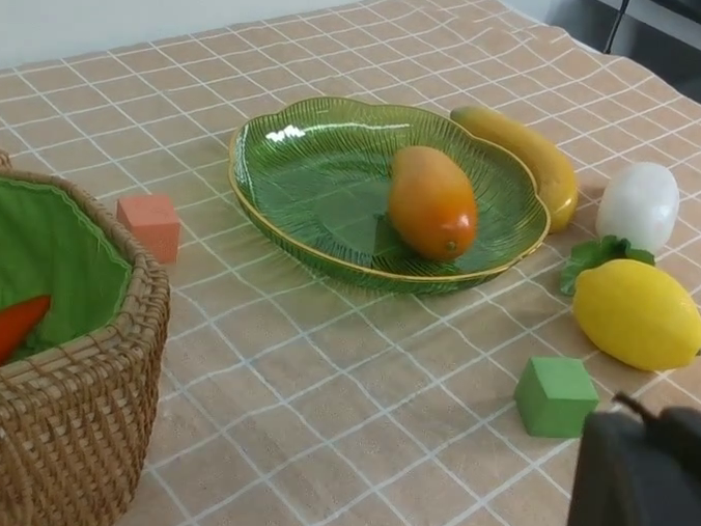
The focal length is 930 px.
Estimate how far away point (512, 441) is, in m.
0.603
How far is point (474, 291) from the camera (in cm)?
73.4
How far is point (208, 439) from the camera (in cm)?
55.9
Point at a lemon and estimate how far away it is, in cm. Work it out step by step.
Position in the image: (634, 309)
Edges: (617, 359), (661, 271)
Apparent span = sqrt((661 - 617)^2 + (359 - 271)^2) = 98 px
Actual span: about 6.9 cm
Depth = focal length * actual span / apparent span = 930 * 6.9 / 98 = 65.5 cm
